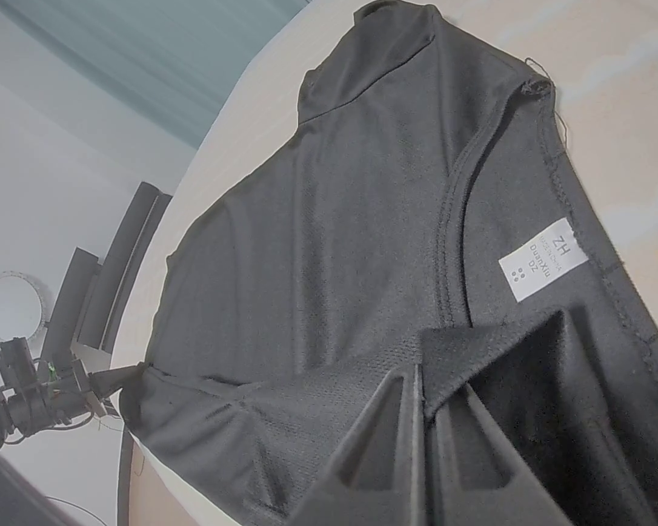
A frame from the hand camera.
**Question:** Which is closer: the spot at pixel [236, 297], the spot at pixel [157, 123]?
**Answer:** the spot at pixel [236, 297]

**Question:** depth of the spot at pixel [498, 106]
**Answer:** 12.2 cm

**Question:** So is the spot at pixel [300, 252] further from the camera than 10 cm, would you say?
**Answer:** yes

